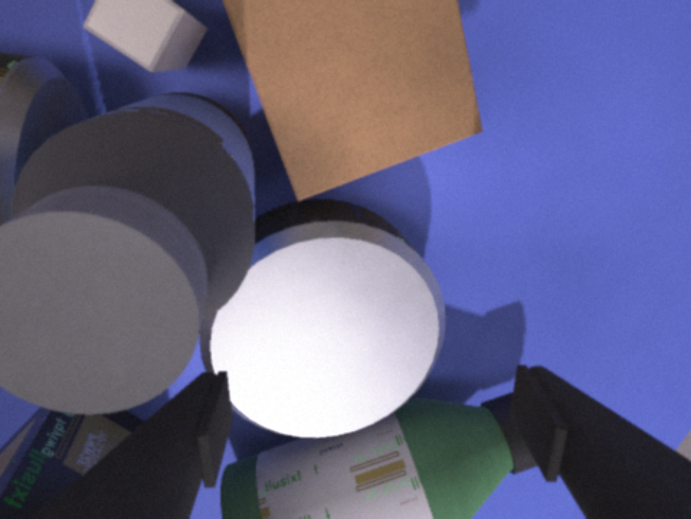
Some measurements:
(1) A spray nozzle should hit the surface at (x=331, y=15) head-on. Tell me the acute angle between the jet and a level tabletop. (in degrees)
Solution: roughly 90°
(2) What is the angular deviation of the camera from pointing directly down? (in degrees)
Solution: roughly 25°
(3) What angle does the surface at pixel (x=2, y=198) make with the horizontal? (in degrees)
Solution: roughly 46°
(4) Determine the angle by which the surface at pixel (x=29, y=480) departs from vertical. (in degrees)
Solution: roughly 0°
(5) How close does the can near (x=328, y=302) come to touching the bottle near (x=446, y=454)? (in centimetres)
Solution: roughly 0.9 cm
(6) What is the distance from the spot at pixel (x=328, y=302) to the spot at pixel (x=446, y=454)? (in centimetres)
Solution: roughly 7.7 cm
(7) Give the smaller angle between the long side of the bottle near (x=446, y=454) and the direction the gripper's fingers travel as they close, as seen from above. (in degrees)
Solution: roughly 16°
